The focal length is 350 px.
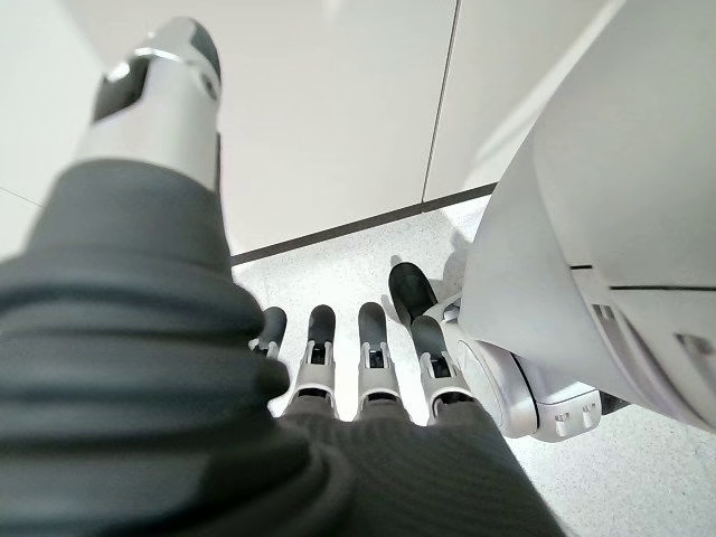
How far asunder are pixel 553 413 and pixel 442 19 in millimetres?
285

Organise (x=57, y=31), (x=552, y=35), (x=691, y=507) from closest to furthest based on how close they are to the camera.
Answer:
(x=57, y=31) → (x=552, y=35) → (x=691, y=507)

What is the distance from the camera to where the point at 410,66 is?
29.1 cm

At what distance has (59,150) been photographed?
0.290 m

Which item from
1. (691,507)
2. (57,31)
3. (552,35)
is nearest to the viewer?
(57,31)

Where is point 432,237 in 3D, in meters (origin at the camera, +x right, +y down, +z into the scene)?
(0.154, -0.015, 0.544)

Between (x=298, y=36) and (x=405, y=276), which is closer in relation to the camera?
(x=298, y=36)

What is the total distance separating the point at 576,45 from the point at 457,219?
272 millimetres

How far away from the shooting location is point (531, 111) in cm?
38.5

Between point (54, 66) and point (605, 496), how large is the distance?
0.677 m

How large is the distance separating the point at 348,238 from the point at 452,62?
0.992 feet

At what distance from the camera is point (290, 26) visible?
23.7 cm

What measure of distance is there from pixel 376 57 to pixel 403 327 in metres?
0.364

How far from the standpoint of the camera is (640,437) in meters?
0.436

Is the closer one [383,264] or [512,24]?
[512,24]

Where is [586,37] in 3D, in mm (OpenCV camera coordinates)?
(216, -179, 305)

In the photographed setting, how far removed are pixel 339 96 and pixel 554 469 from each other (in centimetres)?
49.6

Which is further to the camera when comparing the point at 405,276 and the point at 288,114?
the point at 405,276

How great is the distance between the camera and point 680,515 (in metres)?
0.412

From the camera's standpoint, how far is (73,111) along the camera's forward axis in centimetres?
26.0

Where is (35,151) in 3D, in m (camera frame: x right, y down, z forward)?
(-0.238, -0.076, 0.286)

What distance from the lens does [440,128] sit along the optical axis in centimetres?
37.5

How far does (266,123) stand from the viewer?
312 millimetres
